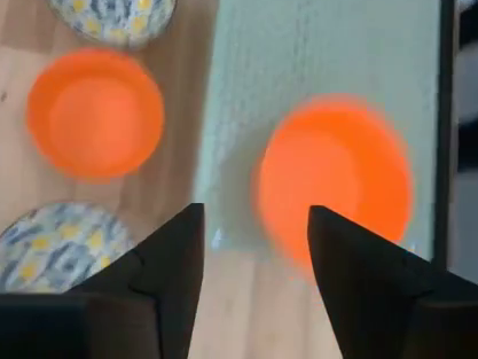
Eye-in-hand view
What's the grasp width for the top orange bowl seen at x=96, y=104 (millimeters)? 117 millimetres
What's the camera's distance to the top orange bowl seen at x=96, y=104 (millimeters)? 374 millimetres, roughly.
